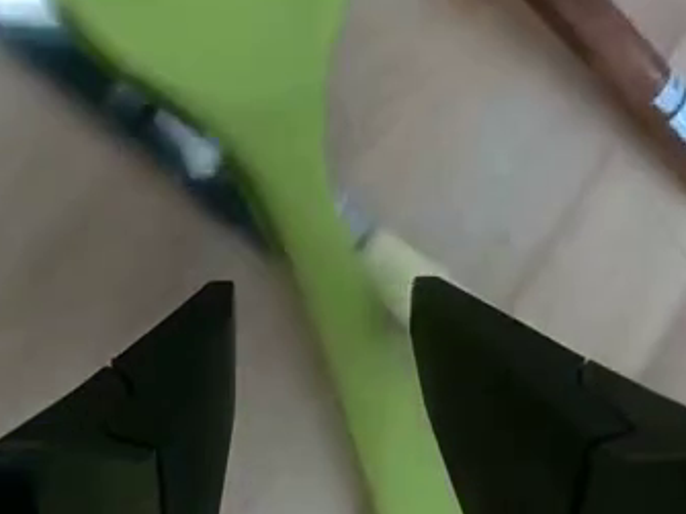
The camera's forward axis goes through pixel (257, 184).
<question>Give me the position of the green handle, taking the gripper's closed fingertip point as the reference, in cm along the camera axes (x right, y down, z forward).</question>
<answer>(0.2, 0.4, 0.2)</answer>
